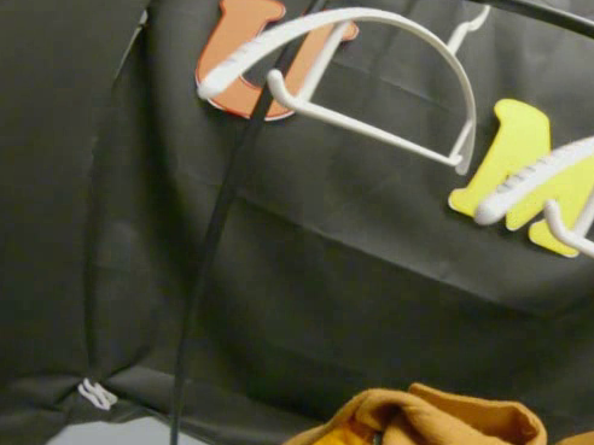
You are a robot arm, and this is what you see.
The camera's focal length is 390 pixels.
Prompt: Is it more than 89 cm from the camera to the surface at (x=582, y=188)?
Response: no

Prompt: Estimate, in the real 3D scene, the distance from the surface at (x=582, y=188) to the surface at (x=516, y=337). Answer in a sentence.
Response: The surface at (x=516, y=337) lies at a distance from the surface at (x=582, y=188) of about 39.5 cm.

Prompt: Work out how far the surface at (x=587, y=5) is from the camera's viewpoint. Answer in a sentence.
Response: The surface at (x=587, y=5) is at a depth of 53.2 cm.

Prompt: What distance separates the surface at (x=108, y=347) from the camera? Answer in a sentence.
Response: The surface at (x=108, y=347) sits 92.3 cm from the camera.

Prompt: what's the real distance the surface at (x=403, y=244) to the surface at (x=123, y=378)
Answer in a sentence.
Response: The actual distance between the surface at (x=403, y=244) and the surface at (x=123, y=378) is close to 91.3 cm.

